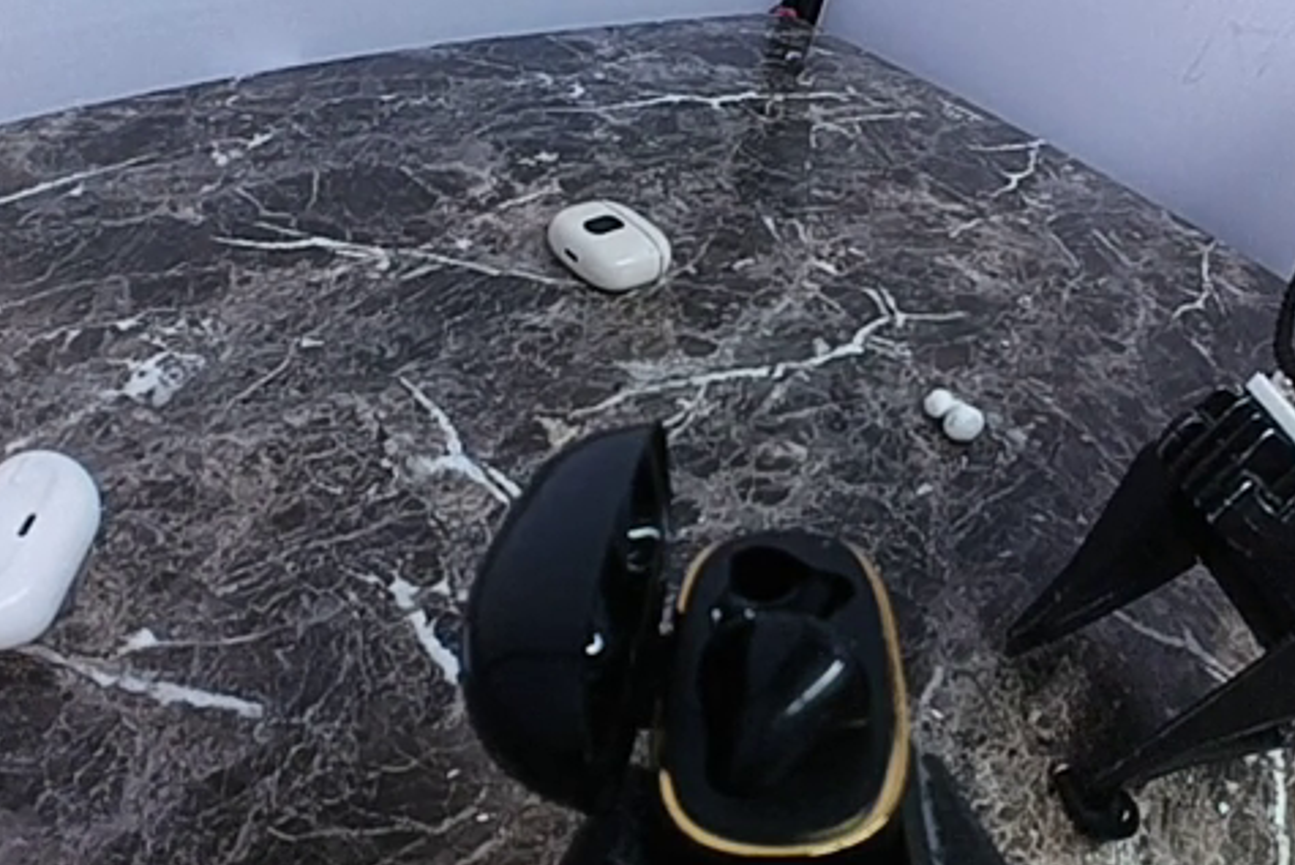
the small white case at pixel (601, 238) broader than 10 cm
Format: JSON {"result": false}
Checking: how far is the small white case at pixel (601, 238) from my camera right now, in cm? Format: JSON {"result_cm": 40.1}
